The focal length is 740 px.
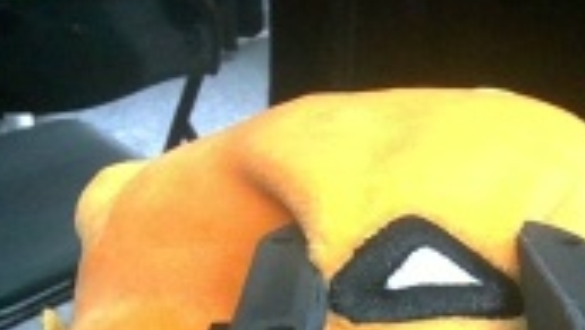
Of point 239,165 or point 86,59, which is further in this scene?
point 86,59

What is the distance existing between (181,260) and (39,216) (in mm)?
901

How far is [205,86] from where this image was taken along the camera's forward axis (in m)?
2.43

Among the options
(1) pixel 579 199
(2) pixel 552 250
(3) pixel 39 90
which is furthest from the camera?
(3) pixel 39 90

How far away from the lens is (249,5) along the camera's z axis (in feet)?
8.78

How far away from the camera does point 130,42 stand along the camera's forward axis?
85.6 cm

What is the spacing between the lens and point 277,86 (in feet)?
5.04

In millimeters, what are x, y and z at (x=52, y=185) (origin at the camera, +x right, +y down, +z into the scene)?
(-324, 31, 1036)

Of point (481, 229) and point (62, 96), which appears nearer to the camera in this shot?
point (481, 229)

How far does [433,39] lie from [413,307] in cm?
152.7

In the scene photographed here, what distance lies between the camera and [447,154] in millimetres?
118

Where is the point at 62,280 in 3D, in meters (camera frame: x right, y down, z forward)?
(-0.271, 0.139, 0.891)

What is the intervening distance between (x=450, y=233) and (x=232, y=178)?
0.129 ft

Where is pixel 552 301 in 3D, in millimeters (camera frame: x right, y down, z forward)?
(31, 16, 85)

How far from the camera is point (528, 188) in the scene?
4.49 inches

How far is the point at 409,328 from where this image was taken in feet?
0.30

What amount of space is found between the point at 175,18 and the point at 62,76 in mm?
141

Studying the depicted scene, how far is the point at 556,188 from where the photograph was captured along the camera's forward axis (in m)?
0.12

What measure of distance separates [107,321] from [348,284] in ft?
0.15

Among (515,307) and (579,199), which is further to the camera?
(579,199)

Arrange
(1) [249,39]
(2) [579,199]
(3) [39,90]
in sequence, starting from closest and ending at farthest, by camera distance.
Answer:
(2) [579,199], (3) [39,90], (1) [249,39]

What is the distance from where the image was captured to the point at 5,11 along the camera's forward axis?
0.72 metres

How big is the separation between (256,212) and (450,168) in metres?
0.03
